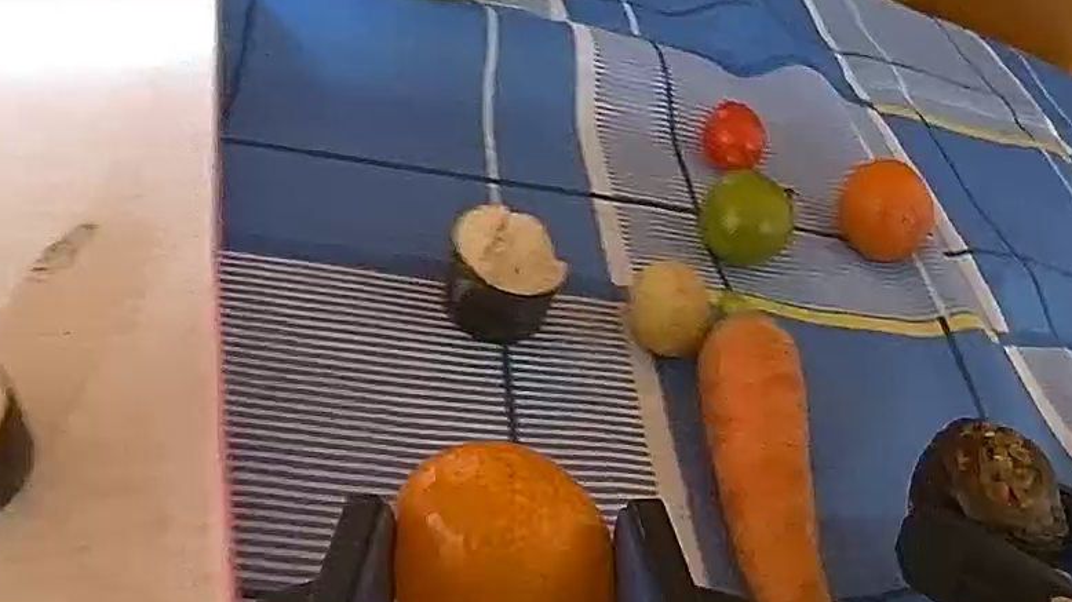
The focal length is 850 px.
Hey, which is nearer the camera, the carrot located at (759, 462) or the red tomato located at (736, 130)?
The carrot

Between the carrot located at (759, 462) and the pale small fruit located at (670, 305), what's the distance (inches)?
2 inches

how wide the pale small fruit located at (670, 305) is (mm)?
26 millimetres

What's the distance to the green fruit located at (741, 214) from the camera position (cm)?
28 centimetres

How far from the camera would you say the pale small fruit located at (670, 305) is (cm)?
24 centimetres

